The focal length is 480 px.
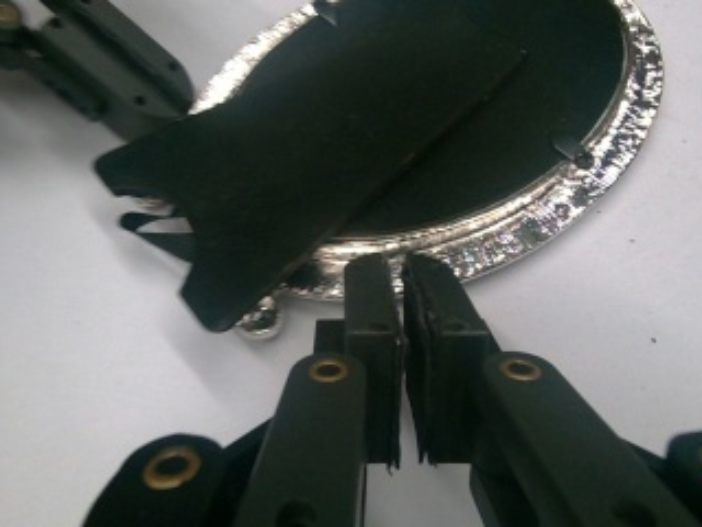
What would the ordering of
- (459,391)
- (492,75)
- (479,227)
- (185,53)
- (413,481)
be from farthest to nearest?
(185,53) > (492,75) > (479,227) > (413,481) > (459,391)

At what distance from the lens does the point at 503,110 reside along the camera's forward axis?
0.14 metres

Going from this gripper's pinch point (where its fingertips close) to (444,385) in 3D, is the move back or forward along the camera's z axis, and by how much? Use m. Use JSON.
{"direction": "back", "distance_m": 0.040}

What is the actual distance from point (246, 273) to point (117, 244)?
0.05m

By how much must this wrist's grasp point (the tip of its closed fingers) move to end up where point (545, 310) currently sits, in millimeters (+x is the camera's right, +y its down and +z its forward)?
(41, 6, 10)

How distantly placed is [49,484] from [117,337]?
0.04 m

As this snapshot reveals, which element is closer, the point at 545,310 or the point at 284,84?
the point at 545,310

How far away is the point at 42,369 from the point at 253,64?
0.12 metres

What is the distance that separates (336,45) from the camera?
0.16m

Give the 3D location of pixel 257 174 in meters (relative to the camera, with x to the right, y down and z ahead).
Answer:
(-0.025, -0.024, 0.127)

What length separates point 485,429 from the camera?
0.07 metres

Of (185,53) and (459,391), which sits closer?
(459,391)

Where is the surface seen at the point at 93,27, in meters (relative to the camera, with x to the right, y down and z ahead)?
(-0.077, -0.071, 0.142)

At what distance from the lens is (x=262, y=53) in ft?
0.56

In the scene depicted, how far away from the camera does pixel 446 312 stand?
7.6 cm

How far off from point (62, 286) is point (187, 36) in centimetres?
11.0

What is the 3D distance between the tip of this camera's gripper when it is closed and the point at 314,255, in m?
0.02

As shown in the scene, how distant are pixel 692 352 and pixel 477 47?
0.11 m

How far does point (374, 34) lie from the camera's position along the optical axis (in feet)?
0.52

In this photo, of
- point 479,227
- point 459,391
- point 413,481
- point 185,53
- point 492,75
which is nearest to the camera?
point 459,391

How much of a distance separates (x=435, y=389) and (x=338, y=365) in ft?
0.05

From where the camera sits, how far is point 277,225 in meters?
0.12

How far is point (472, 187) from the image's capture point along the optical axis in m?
0.13

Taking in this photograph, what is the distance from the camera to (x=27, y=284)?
133 mm

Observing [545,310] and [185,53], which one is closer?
[545,310]

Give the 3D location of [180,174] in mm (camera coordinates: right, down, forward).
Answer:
(-45, -24, 126)

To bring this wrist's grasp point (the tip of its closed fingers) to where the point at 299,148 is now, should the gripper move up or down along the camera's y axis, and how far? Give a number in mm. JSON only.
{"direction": "up", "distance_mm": 38}
